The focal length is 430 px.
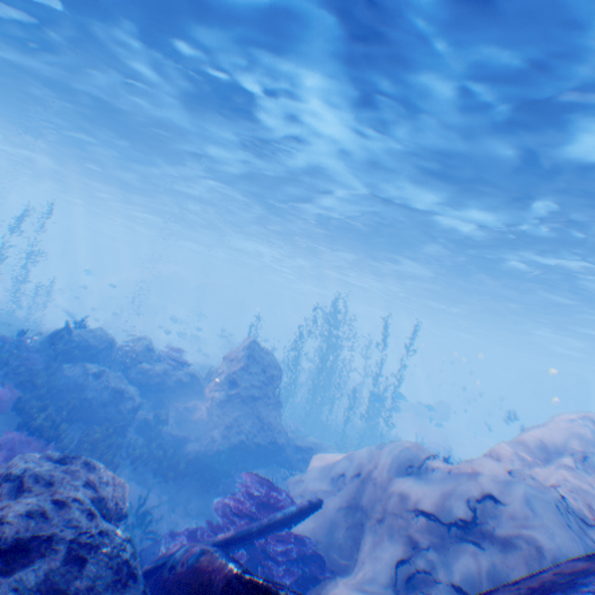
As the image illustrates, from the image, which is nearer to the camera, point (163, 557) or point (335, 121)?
point (163, 557)

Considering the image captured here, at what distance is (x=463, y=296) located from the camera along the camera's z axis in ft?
119

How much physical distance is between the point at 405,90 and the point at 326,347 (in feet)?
51.2

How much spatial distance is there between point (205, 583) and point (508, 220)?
1896cm

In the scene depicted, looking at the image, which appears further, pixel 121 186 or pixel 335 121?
pixel 121 186

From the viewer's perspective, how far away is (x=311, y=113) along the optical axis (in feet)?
47.9

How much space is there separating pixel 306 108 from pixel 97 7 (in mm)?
7160

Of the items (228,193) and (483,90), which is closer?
(483,90)

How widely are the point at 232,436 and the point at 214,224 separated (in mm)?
26201

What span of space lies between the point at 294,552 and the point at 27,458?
15.4 ft

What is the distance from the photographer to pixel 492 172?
606 inches

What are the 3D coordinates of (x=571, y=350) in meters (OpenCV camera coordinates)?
(27.08, 4.98, 46.21)

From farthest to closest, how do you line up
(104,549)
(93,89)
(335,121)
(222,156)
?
(222,156), (93,89), (335,121), (104,549)

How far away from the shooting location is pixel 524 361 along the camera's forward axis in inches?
2648

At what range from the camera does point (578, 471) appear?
8.85 m

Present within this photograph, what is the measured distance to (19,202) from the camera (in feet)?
211

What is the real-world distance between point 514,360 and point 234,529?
2792 inches

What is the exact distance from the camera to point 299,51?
37.8 ft

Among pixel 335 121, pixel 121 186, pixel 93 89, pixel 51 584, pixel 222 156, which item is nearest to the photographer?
pixel 51 584

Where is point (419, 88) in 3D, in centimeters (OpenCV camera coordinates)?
(335, -586, 1180)

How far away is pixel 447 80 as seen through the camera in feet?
36.7

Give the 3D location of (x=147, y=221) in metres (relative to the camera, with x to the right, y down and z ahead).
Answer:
(-16.78, -8.57, 45.98)

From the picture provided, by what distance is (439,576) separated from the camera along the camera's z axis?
679cm
